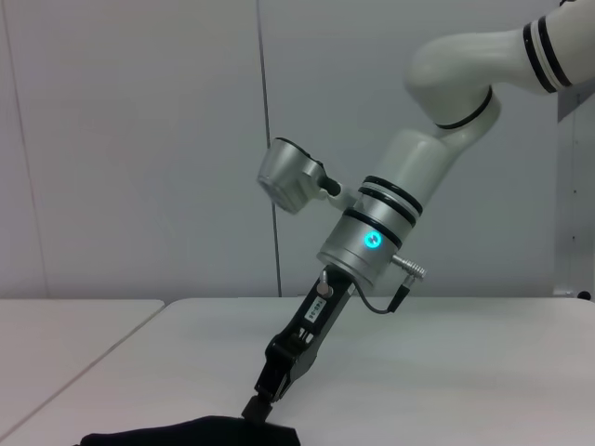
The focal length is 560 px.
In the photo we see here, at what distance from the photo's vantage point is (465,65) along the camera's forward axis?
461 millimetres

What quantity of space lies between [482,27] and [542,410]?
484 millimetres

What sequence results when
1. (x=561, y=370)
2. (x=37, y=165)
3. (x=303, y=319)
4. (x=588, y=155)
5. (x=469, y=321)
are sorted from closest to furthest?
(x=303, y=319), (x=561, y=370), (x=469, y=321), (x=37, y=165), (x=588, y=155)

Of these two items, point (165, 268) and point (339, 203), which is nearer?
point (339, 203)

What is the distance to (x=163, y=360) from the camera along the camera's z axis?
0.641 m

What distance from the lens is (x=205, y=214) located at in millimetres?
852

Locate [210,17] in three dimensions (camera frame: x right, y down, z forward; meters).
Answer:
(-0.111, -0.289, 0.786)

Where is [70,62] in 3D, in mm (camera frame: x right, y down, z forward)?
(-320, -238, 828)

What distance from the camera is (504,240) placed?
78.7 cm

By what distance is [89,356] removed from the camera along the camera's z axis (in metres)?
0.664

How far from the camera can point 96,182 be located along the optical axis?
86.4 cm

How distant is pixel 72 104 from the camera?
842 mm

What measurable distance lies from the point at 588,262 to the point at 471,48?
1.507 meters

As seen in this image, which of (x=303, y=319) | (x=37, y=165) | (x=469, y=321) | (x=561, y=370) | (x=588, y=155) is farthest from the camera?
(x=588, y=155)

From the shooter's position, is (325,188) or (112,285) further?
(112,285)

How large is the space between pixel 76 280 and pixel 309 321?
0.567m

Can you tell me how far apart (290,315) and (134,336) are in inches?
7.92

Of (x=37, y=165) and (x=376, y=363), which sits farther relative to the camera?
(x=37, y=165)

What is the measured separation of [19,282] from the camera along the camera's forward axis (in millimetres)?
919

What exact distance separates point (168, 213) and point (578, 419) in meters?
0.602

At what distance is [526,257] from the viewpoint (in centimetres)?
78.8

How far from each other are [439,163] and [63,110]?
0.598 metres

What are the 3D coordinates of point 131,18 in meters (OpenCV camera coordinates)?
(-0.223, -0.293, 0.802)
